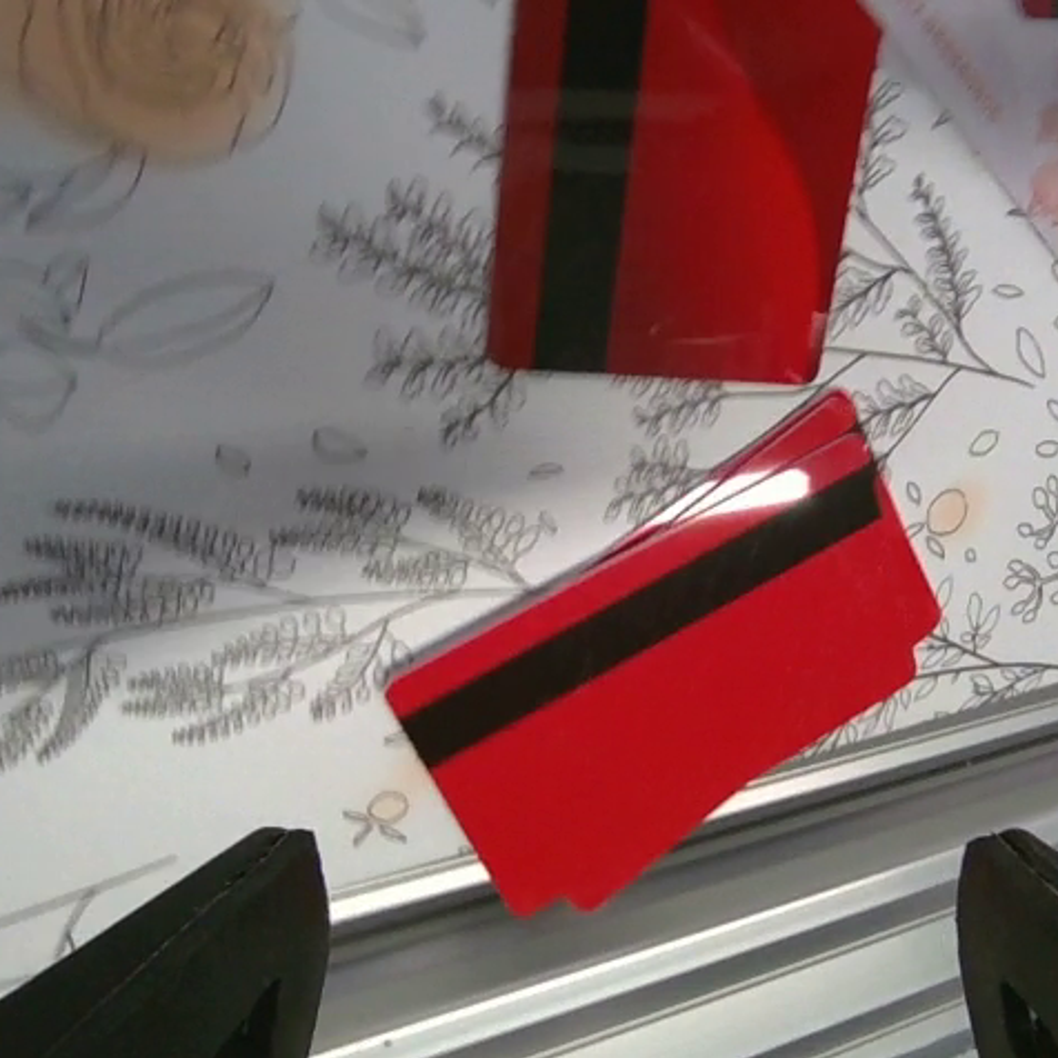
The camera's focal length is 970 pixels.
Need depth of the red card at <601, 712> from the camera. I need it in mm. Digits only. 156
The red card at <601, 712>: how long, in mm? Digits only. 89
